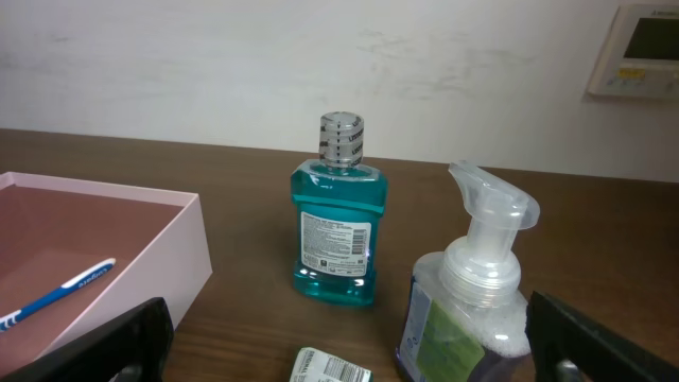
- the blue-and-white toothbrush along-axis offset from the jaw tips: 19.2 cm
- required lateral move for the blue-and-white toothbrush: left
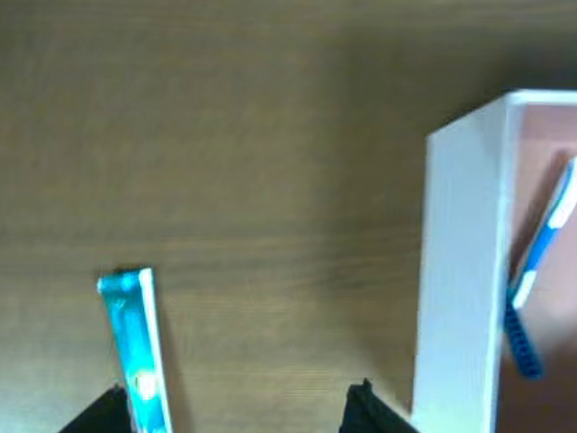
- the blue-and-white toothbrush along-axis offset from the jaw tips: 20.5 cm
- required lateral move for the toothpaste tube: left
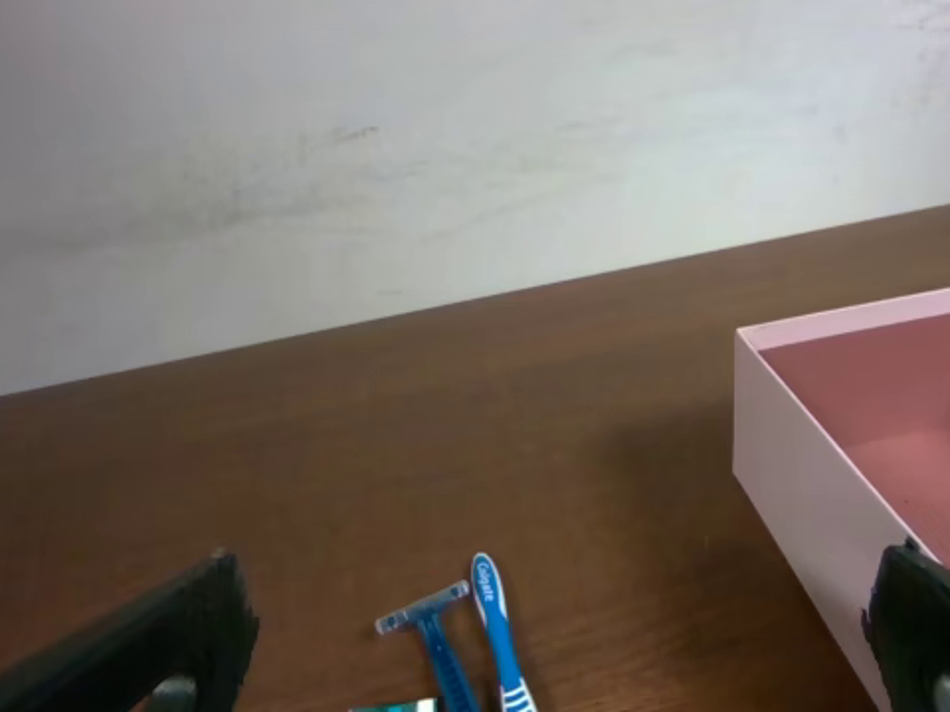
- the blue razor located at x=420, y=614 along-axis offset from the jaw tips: 14.7 cm
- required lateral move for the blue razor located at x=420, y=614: left
